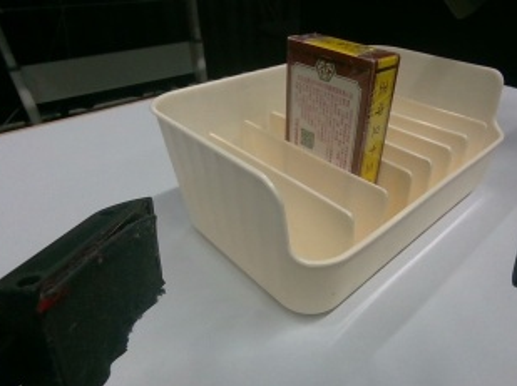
Can the hand, opened 4 in, get around the box? (yes/no) Yes.
